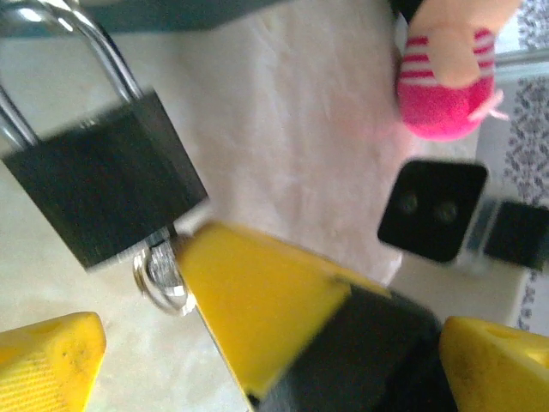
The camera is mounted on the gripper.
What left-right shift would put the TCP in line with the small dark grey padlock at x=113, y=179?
Left 34 mm
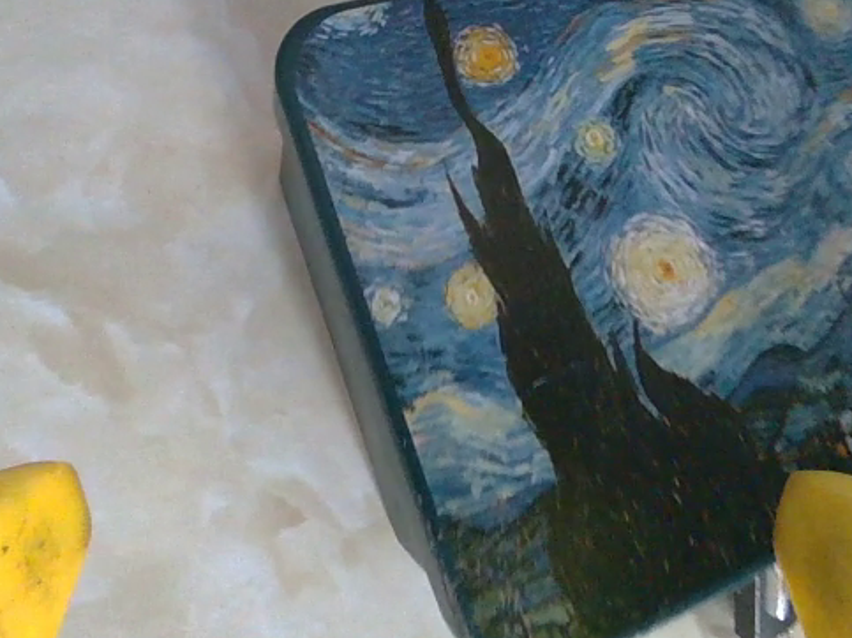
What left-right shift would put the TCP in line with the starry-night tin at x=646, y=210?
Right 43 mm
